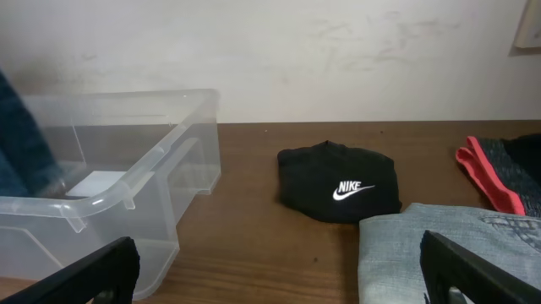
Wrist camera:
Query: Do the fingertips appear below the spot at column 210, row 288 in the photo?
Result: No
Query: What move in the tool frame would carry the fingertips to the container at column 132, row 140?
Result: Left by 8.8 inches; down by 3.8 inches; forward by 13.2 inches
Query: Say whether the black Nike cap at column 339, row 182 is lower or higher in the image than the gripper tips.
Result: Higher
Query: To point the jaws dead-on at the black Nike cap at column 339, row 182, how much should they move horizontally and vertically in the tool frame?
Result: Right by 3.6 inches; down by 4.5 inches
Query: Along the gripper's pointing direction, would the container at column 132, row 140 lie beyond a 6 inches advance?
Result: Yes
